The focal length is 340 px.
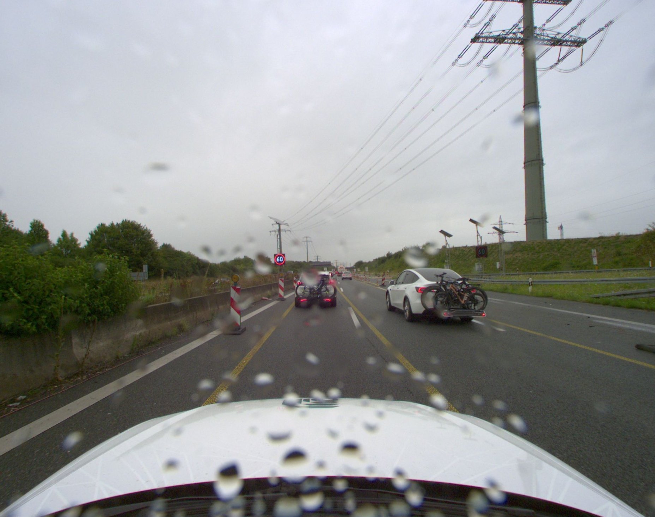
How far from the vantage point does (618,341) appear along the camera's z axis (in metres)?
7.23

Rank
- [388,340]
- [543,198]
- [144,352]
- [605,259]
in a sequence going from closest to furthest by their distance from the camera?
[144,352], [388,340], [605,259], [543,198]

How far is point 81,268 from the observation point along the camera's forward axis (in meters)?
5.82

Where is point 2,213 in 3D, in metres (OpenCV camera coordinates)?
(-48.96, -6.61, 48.34)

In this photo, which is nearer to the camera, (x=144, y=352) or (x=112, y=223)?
(x=144, y=352)

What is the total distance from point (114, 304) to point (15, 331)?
1768 mm

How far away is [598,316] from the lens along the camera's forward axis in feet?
36.2

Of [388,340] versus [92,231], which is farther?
[92,231]

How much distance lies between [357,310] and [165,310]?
24.1ft

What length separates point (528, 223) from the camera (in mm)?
74618

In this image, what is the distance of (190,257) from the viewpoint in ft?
251

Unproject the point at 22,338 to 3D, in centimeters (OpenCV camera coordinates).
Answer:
(-406, 105, 425)

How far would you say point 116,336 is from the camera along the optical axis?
20.2 ft

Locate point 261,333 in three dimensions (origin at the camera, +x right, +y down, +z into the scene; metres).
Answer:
(-1.67, 1.86, 8.40)

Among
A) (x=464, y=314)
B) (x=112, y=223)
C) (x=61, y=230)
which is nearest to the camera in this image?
(x=464, y=314)

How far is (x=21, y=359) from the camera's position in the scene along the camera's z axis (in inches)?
166

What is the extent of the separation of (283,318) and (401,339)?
15.5 feet

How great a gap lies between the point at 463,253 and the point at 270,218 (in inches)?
2071

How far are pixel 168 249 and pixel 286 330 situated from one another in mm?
70231

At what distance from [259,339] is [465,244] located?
76011 mm

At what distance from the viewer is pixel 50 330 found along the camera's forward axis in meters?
4.52

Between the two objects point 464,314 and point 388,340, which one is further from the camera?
point 464,314

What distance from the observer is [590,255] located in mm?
51644
